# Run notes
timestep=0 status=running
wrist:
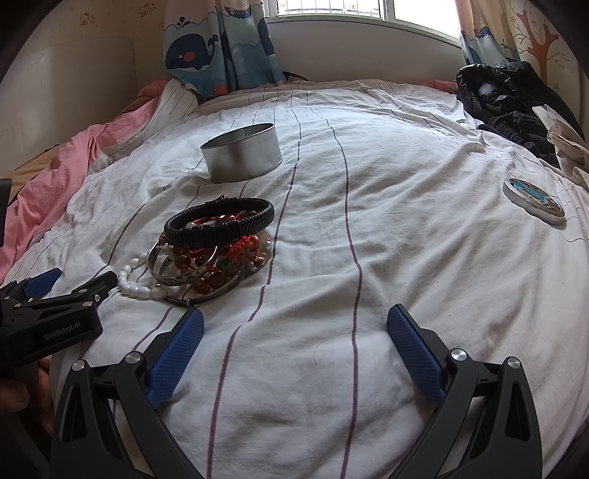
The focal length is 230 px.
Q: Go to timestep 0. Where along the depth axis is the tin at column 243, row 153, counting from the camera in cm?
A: 22.9
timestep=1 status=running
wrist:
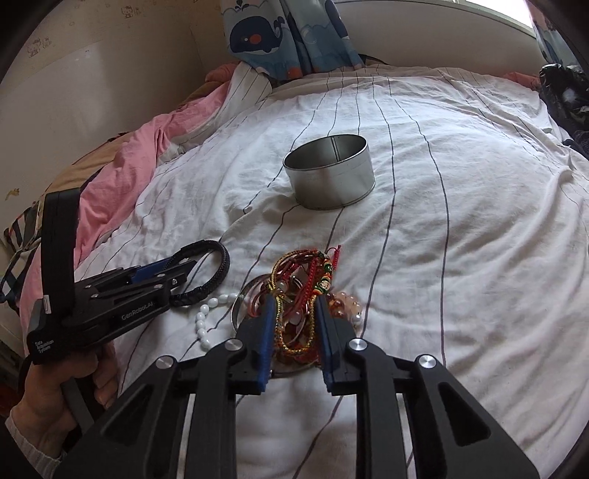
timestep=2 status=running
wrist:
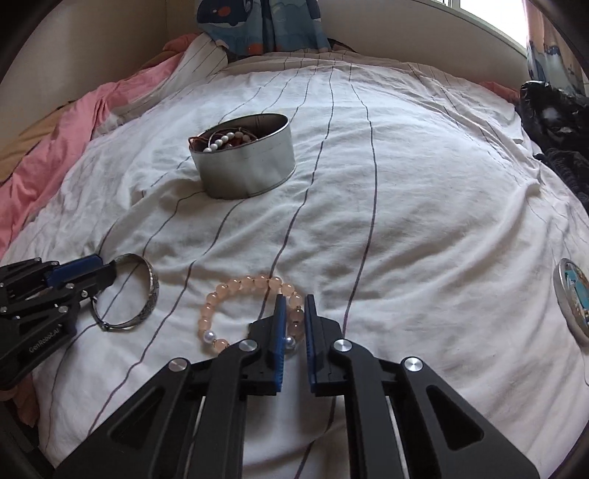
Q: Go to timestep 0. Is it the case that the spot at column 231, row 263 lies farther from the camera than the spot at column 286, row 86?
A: no
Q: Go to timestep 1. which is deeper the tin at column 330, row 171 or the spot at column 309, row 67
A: spot at column 309, row 67
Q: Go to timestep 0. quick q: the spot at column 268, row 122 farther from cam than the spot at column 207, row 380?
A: yes
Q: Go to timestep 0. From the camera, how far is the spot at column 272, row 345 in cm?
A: 9.1
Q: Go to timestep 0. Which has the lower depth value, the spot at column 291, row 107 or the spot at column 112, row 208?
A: spot at column 112, row 208
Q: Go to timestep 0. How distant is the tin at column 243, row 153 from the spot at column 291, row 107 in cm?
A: 50.8
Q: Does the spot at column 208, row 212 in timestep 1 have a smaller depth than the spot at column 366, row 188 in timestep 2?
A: no
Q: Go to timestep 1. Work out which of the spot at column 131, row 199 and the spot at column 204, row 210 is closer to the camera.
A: spot at column 204, row 210
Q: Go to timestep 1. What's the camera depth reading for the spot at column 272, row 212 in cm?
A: 23.4
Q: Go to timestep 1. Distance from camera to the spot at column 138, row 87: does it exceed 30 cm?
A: yes
